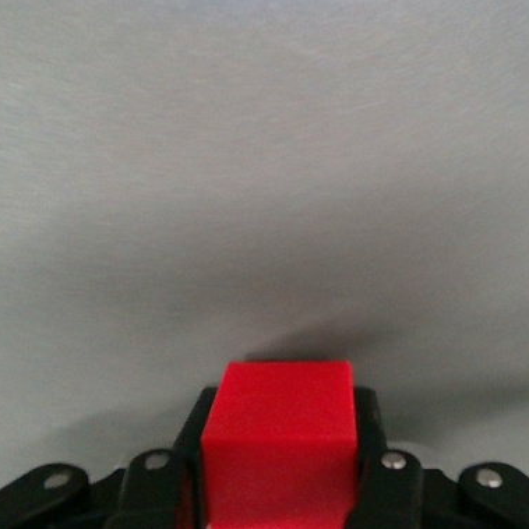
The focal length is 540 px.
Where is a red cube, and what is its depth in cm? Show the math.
Pixel: (278, 436)
Edges: (203, 460), (356, 460)
Size in pixels = 356 − 203 = 153 px
Real size ≈ 3.4 cm
Distance from the camera = focal length × real size ÷ size in pixels = 540 × 3.4 ÷ 153 = 12.0 cm
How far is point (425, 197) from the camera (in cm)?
14.1
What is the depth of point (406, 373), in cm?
15.3
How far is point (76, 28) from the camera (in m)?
0.135
